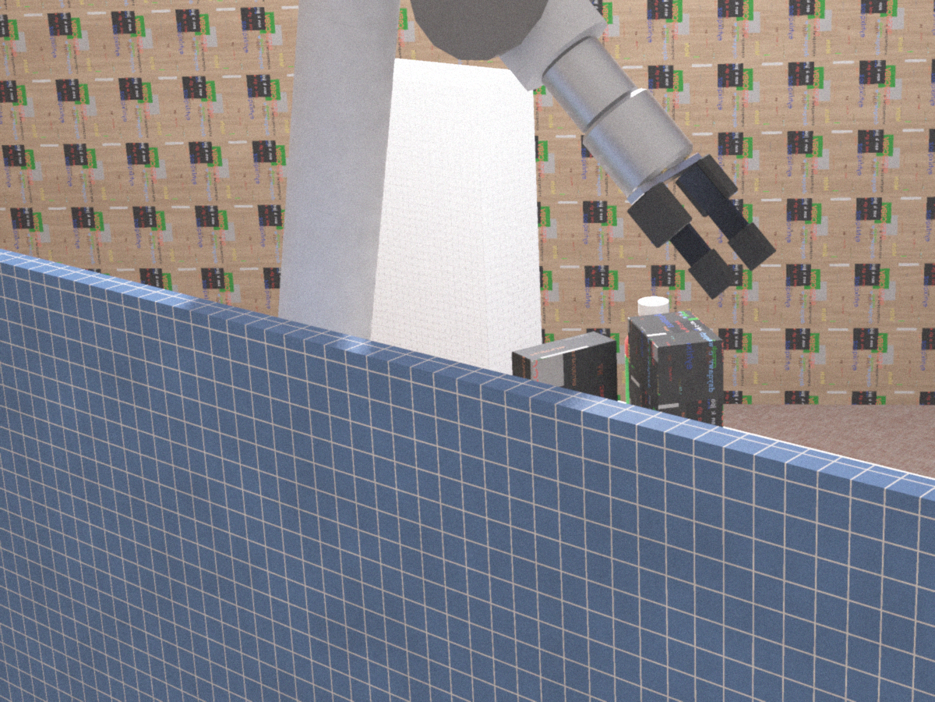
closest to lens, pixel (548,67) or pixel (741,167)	pixel (548,67)
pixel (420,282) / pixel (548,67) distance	5.2 feet
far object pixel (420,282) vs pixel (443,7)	pixel (420,282)
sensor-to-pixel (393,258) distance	9.3 feet
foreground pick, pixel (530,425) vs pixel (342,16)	pixel (530,425)
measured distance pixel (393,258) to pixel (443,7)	5.3 feet
